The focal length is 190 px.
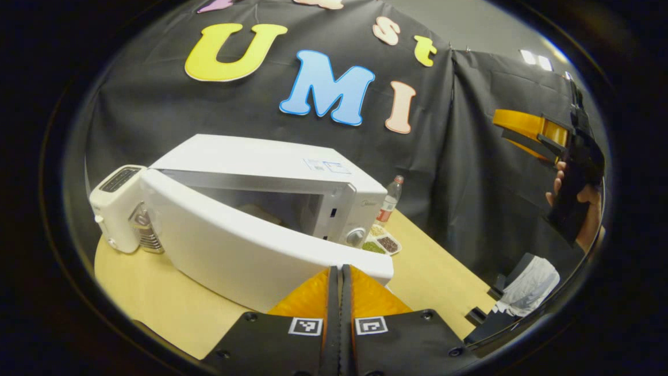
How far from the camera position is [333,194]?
1.163 ft

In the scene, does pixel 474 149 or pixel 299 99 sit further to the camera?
pixel 474 149

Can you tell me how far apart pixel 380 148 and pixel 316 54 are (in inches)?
22.51

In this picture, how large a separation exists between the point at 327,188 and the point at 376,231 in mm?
388

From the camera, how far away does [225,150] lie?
33.3 cm

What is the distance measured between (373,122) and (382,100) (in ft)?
0.437

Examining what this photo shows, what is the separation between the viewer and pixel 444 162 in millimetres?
962

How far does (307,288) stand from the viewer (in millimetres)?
105

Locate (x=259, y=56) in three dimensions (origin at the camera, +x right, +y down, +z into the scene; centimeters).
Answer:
(-26.4, -51.9, 44.4)

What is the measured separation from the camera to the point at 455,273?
1.652ft

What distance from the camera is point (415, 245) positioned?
0.642 m

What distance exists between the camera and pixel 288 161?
0.367 meters

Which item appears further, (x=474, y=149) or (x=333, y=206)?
(x=474, y=149)

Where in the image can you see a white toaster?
(115, 204)

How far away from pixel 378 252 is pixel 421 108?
882 millimetres

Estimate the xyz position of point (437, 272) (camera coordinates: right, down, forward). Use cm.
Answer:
(35.7, 33.5, 50.4)

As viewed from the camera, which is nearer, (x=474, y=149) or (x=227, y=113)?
(x=227, y=113)

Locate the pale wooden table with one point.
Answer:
(158,302)

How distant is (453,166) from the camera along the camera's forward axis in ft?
2.990
